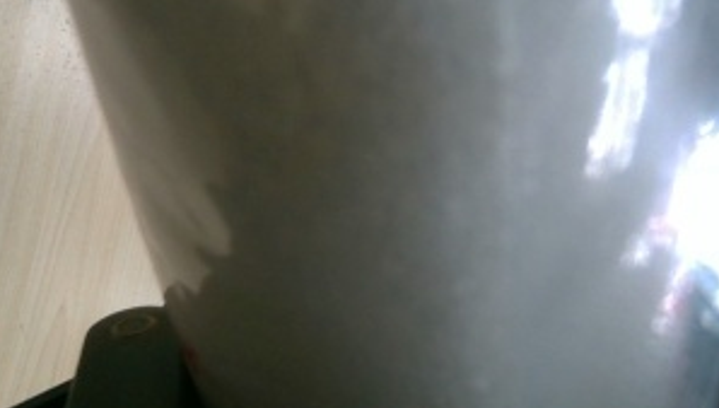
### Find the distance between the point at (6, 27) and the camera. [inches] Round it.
approx. 7 in

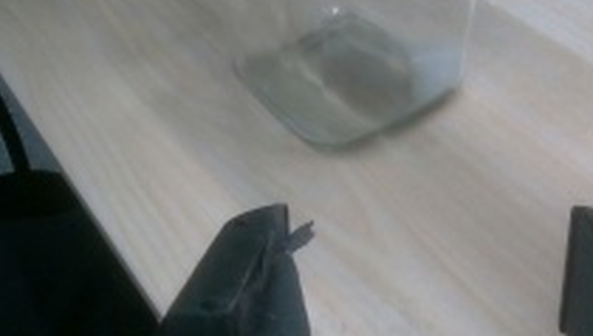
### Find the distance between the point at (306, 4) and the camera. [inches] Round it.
approx. 7 in

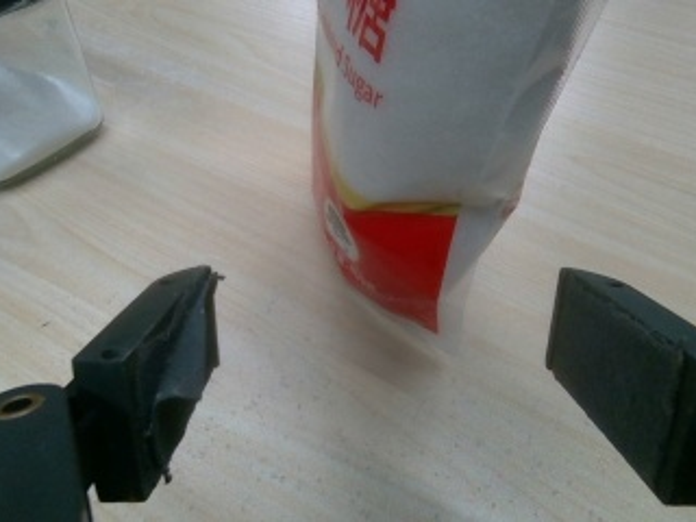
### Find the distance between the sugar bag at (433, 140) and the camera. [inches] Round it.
approx. 4 in

